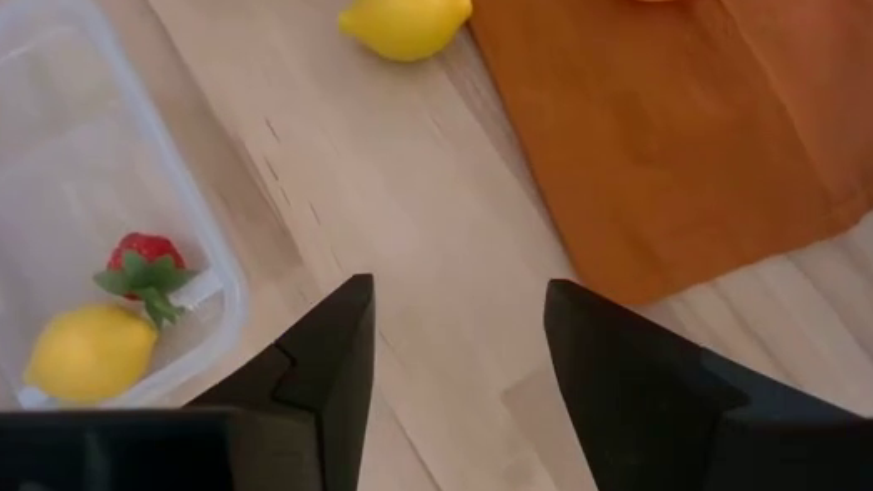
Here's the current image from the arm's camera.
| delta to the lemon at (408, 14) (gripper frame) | left: 0.8 cm, up: 5.2 cm and forward: 16.7 cm |
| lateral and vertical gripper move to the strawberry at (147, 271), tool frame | left: 12.3 cm and down: 5.5 cm |
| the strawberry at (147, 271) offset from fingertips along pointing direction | 11.9 cm |
